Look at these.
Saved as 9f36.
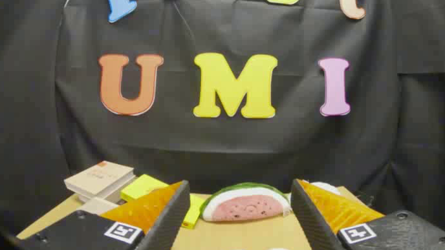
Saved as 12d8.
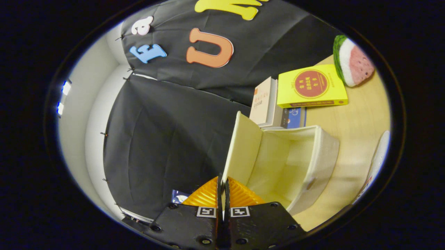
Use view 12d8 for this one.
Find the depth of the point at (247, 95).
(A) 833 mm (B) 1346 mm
A
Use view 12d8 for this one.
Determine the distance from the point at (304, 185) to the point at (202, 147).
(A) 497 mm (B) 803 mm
B
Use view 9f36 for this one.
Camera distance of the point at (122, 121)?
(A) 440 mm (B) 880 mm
B
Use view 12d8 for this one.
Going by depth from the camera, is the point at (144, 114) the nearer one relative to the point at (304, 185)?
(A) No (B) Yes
A
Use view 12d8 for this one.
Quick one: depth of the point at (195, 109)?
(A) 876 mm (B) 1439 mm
A
